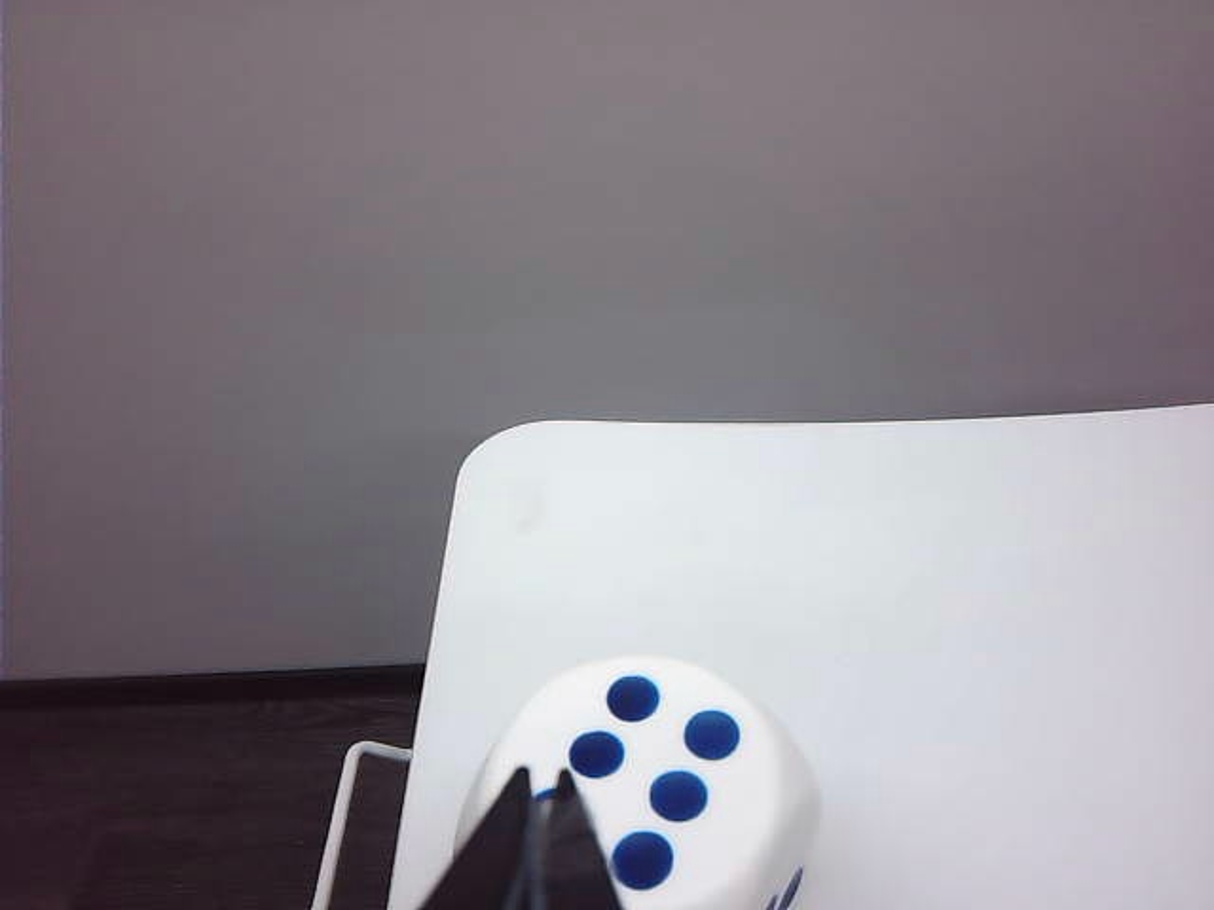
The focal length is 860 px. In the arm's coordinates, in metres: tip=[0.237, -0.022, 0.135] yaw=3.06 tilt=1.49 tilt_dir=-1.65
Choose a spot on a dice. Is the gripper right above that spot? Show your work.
Dice: pixel (655, 785)
Going straight down, the gripper lands: below the image
Gap right in the image ≈ 0.009 m
Gap up in the image ≈ 0.080 m
Image right, in the arm's axes = (cos(yaw), sin(yaw)) = (cos(3.06), sin(3.06)) = (-0.997, 0.082)
Image up, in the arm's axes = (-sin(yaw), cos(yaw)) = (-0.082, -0.997)
Move = gap right · image right + gap up · image up = 0.009 · (-0.997, 0.082) + 0.080 · (-0.082, -0.997) = (-0.016, -0.079) m
Target = tip + move = (0.237, -0.022) + (-0.016, -0.079) = (0.221, -0.101) m
Length of the move = √((-0.016)² + (-0.079)²) = 0.081 m
Lined up (within 0.02 m)? 0.081 ≥ 0.02, so no
